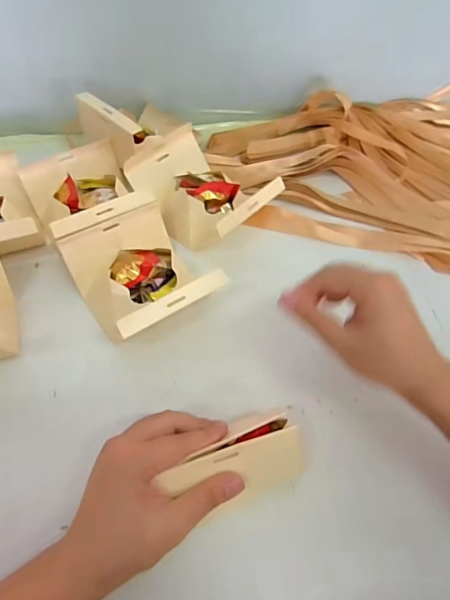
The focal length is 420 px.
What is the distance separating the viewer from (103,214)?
49.2 cm

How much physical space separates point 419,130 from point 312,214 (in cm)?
28.2

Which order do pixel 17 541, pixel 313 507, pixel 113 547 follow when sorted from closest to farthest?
1. pixel 113 547
2. pixel 17 541
3. pixel 313 507

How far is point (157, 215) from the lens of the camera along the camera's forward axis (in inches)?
20.30

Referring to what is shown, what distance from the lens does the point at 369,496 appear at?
401mm

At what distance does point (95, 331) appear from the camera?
0.482 meters

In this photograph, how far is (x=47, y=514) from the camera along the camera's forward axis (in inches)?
14.49

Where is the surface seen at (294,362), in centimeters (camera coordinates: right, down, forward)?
(7.7, 6.9, 46.6)

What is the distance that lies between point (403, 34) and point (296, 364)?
2.670 feet

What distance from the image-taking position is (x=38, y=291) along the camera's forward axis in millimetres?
504

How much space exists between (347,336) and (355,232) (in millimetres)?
276

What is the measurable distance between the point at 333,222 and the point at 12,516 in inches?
19.95

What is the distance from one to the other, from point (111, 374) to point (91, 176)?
289 mm

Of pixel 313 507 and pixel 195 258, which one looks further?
pixel 195 258

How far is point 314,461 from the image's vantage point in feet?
1.353

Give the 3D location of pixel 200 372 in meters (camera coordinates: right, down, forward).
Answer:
(-0.027, 0.078, 0.454)

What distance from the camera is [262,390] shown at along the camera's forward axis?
443 millimetres

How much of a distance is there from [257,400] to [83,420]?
0.580 ft

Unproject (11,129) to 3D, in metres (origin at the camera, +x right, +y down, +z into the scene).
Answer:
(-0.342, -0.272, 0.674)

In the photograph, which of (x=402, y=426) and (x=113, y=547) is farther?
(x=402, y=426)

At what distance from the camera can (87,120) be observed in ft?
1.922

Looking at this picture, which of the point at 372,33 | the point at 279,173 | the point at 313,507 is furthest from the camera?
the point at 372,33

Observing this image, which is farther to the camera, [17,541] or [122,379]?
[122,379]
